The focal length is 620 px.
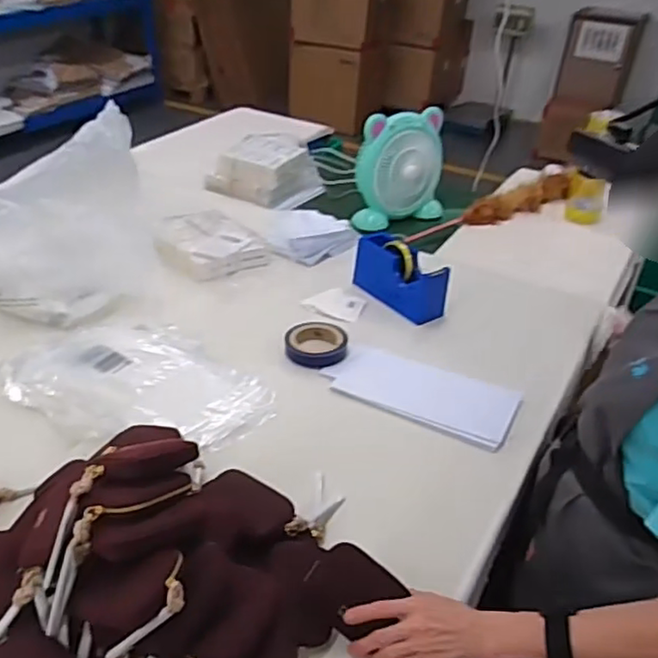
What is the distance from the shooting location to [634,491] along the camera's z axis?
2.265ft

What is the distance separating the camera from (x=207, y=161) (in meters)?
2.036

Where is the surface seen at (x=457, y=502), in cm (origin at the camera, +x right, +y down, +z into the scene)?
(17.8, 24.5, 85.7)

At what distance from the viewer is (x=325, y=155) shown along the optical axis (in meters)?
2.302

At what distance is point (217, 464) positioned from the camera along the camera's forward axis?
0.866 m

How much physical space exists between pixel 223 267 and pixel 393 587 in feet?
2.673

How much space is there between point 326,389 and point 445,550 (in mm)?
357

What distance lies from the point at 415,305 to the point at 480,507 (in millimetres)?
490

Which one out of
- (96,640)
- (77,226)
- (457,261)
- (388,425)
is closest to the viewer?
(96,640)

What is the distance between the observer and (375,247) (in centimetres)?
126.7

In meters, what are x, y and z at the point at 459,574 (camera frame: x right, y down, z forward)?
(0.163, 0.308, 0.757)

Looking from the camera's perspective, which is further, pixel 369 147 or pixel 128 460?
pixel 369 147

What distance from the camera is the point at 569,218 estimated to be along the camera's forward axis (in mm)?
1645

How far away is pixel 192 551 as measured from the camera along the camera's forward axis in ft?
1.964

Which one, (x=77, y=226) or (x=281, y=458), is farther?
(x=77, y=226)

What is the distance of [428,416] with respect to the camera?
3.296 feet

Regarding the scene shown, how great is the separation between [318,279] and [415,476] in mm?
580

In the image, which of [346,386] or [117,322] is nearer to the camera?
[346,386]

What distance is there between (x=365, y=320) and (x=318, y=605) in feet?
2.179

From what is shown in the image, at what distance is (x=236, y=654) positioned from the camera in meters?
0.586

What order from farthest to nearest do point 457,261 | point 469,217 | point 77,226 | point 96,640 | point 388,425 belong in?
point 469,217, point 457,261, point 77,226, point 388,425, point 96,640

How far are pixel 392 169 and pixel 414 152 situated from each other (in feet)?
0.252

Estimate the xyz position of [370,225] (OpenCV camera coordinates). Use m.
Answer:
(0.105, -0.266, 1.709)
